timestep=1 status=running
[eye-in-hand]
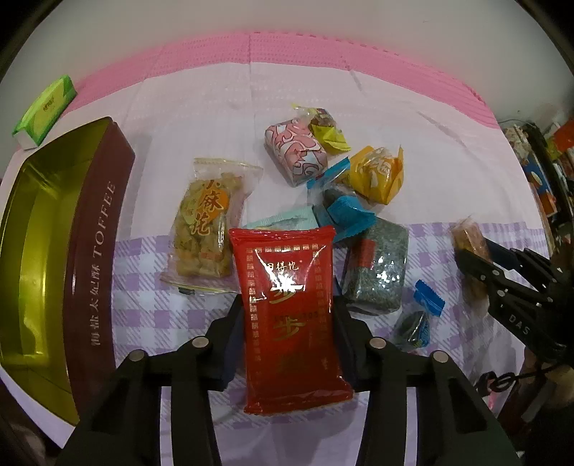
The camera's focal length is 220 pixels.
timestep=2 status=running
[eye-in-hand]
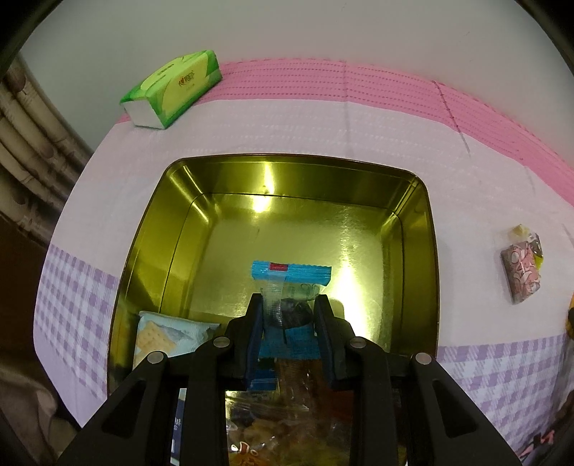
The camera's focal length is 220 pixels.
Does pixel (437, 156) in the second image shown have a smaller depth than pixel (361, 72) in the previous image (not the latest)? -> yes
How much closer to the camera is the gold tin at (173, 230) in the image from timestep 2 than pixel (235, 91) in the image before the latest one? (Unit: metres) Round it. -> 0.04
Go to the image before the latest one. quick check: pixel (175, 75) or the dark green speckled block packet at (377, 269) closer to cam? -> dark green speckled block packet at (377, 269)
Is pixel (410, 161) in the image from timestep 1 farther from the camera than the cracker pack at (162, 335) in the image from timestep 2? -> yes
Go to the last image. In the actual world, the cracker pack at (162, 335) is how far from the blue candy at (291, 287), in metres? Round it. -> 0.08
